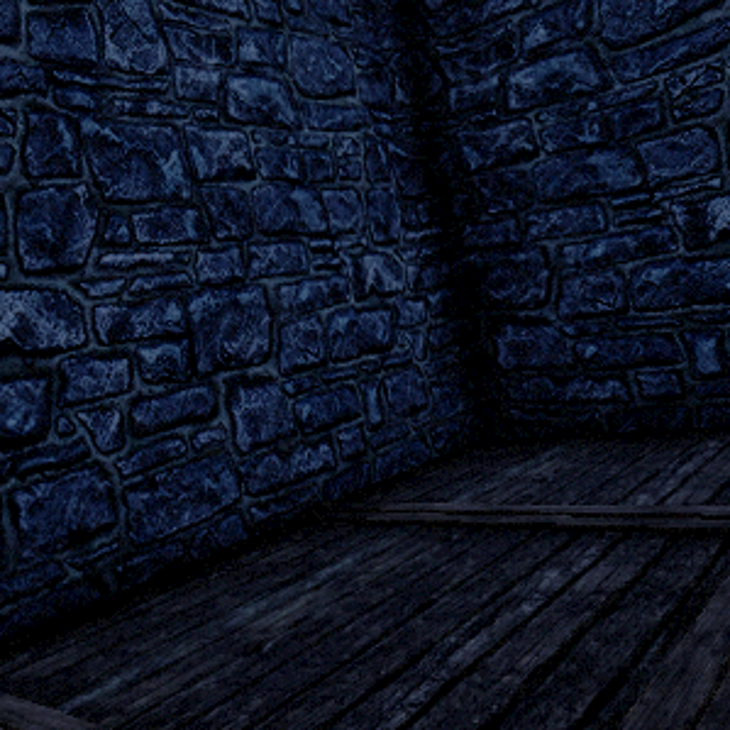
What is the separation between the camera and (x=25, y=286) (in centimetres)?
400

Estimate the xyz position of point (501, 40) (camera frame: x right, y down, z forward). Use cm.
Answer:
(124, -307, 744)

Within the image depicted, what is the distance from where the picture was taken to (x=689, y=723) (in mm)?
2454

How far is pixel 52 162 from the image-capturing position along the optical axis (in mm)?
4220

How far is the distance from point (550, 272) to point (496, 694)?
5.27 m

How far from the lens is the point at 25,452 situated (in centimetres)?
392

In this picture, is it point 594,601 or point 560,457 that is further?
point 560,457

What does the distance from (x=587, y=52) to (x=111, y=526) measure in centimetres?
565

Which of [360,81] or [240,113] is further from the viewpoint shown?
[360,81]

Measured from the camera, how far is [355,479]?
6.25m

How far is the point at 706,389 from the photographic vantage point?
23.1ft

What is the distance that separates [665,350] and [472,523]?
3082mm

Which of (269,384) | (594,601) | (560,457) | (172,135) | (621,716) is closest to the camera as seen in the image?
(621,716)

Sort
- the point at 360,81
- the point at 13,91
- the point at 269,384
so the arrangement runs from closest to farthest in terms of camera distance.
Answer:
the point at 13,91, the point at 269,384, the point at 360,81

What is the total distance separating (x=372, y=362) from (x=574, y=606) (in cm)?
339

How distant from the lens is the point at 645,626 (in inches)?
127

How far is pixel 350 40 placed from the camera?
7.04m

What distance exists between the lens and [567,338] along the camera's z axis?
7562mm

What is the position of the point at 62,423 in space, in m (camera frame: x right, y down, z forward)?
(-1.67, 0.32, 4.12)

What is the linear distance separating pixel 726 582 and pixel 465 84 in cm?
548

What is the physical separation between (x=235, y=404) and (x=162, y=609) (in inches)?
62.0

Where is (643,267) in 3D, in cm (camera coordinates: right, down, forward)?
(225, -87, 713)

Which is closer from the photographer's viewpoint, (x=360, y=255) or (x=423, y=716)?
(x=423, y=716)
